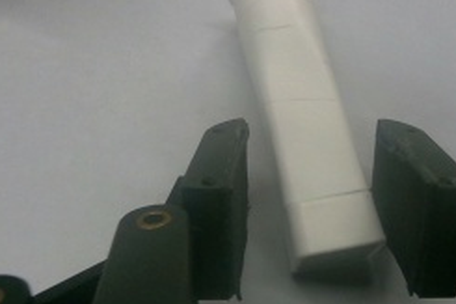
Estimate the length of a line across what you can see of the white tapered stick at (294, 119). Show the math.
True span ≈ 1.9 cm
Edges: (267, 126), (343, 108)
Span in pixels = √((343 - 267)² + (126 - 108)²) = 78 px
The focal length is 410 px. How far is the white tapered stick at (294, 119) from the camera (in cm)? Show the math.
Depth = focal length × true span / span in pixels = 410 × 1.9 / 78 = 10.0 cm
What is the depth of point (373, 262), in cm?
10.1
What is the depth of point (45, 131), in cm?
11.5
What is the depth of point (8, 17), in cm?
13.5
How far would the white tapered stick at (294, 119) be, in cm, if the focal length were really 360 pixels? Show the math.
Depth = focal length × true span / span in pixels = 360 × 1.9 / 78 = 8.8 cm
